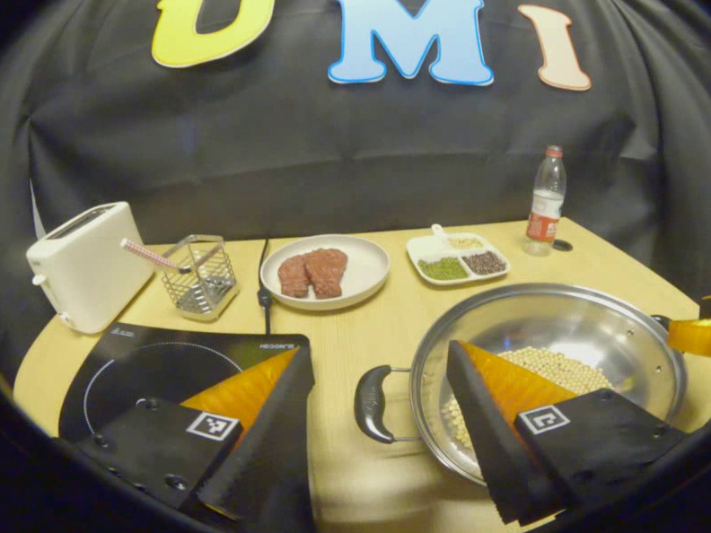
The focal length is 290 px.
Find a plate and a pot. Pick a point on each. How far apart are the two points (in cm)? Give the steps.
Plate: at (367, 265), depth ~ 50.5 cm
Pot: at (567, 318), depth ~ 25.4 cm
Difference in the image plane ~ 23.2 cm
Depth difference = 50.5 - 25.4 = 25.1 cm
Distance = sqrt(difference in the image plane**2 + depth difference**2) = sqrt(23.2**2 + 25.1**2) = 34.2 cm
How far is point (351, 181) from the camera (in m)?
0.60
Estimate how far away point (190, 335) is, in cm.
26.2
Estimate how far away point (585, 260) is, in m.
0.46
